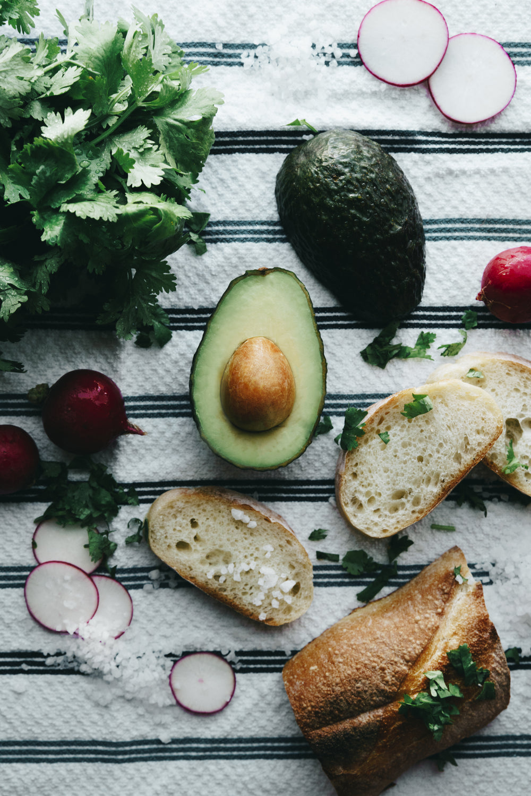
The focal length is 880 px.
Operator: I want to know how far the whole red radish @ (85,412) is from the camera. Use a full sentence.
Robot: The camera sees the whole red radish @ (85,412) at a depth of 17.4 inches.
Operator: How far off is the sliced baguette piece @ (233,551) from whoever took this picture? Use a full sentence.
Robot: The image puts the sliced baguette piece @ (233,551) at a depth of 18.0 inches.
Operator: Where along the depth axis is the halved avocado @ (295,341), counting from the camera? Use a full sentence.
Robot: From where the picture was taken, the halved avocado @ (295,341) is about 17.0 inches away.
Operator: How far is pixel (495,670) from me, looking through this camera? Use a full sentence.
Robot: Relative to the camera, pixel (495,670) sits at a depth of 17.8 inches.
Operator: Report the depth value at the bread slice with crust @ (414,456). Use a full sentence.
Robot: Looking through the camera, the bread slice with crust @ (414,456) is about 18.1 inches away.
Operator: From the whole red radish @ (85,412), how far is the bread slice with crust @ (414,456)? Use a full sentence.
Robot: The real-world distance between the whole red radish @ (85,412) and the bread slice with crust @ (414,456) is approximately 6.7 inches.
